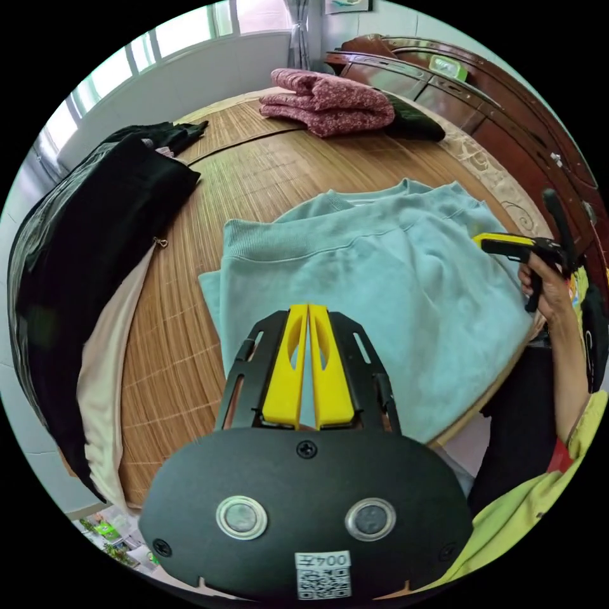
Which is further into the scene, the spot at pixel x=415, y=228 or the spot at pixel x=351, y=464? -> the spot at pixel x=415, y=228
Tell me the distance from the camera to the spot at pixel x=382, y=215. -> 30.6 centimetres
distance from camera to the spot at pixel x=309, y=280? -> 26.6 centimetres
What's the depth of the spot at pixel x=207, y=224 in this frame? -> 31.9 centimetres
